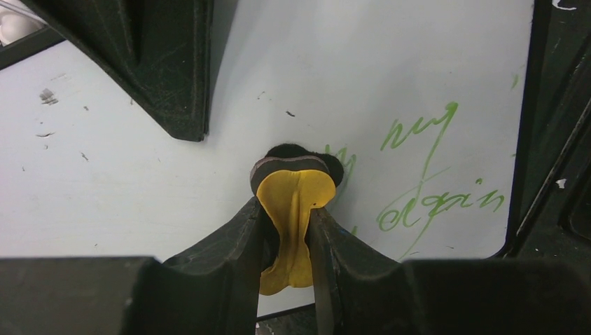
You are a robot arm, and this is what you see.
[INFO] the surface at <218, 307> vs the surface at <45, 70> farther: surface at <45, 70>
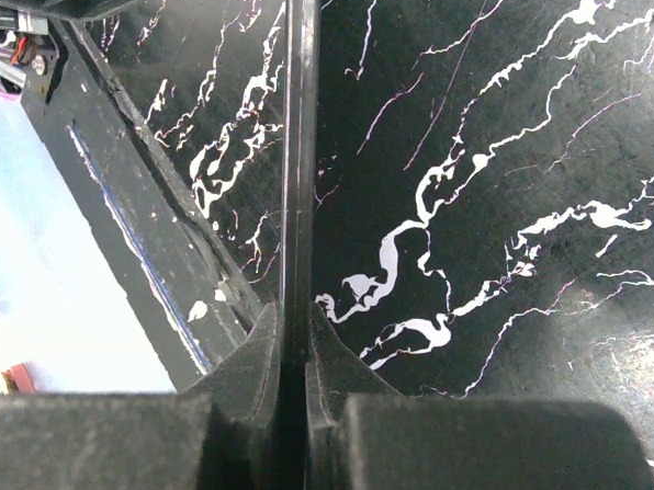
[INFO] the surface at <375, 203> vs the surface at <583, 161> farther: surface at <375, 203>
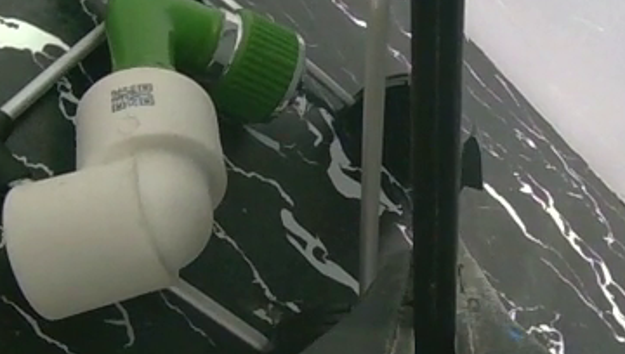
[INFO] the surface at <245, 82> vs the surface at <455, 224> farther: surface at <245, 82>
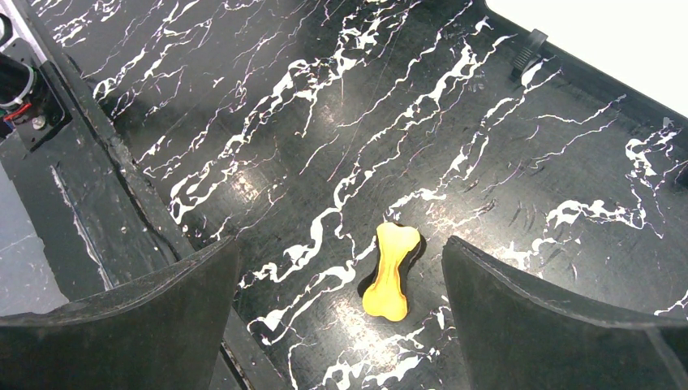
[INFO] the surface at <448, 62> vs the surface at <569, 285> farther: surface at <448, 62>
